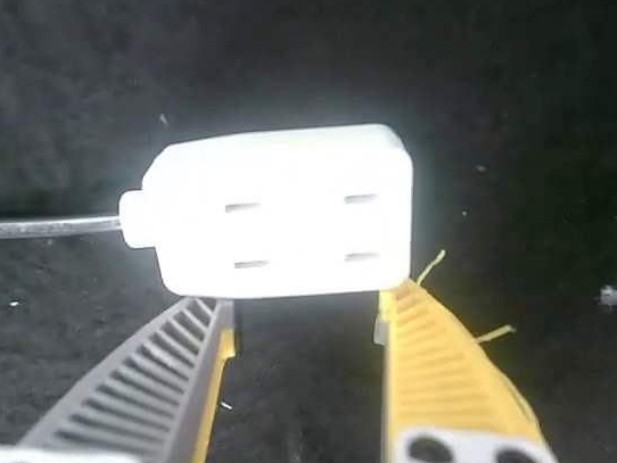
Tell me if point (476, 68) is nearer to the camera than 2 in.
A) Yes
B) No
B

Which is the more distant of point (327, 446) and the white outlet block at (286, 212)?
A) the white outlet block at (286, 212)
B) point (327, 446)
B

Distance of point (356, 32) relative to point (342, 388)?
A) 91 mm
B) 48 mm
A

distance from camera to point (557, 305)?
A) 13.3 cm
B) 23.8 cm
A

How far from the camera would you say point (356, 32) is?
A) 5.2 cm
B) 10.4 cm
B

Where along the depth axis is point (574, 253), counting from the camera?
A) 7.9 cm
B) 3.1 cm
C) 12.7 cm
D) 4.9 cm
C

